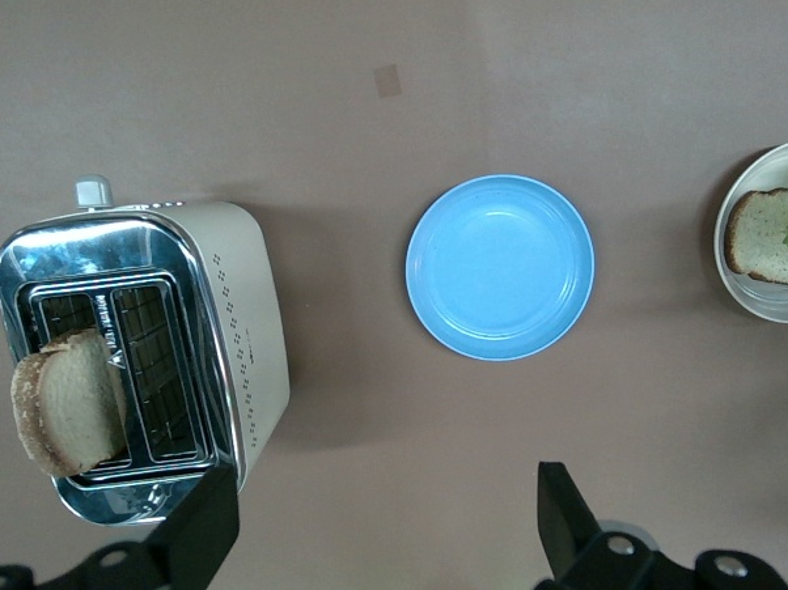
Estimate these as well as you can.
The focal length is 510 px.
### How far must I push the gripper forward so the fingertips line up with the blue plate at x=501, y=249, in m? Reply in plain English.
Measured along the approach axis, the fingertips are short of the blue plate at x=501, y=249 by 0.387 meters.

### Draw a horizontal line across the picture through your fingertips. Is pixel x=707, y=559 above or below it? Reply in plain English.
In the picture, pixel x=707, y=559 is below the fingertips.

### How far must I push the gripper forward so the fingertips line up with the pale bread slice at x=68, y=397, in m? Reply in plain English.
Measured along the approach axis, the fingertips are short of the pale bread slice at x=68, y=397 by 0.190 meters.

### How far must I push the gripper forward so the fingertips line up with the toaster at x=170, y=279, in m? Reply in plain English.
Measured along the approach axis, the fingertips are short of the toaster at x=170, y=279 by 0.205 meters.

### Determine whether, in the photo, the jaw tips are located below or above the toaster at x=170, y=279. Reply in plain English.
The jaw tips appear below the toaster at x=170, y=279 in the photo.

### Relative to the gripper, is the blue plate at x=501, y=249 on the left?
nope

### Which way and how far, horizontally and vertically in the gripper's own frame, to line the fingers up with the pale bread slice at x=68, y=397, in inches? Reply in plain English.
In gripper coordinates, pointing the fingers straight at the pale bread slice at x=68, y=397 calls for a shift of 9.5 inches to the left and 1.4 inches down.

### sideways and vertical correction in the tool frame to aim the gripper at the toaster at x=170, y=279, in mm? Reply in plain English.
Aligning the claw with the toaster at x=170, y=279 in the tool frame takes 172 millimeters to the left and 46 millimeters up.

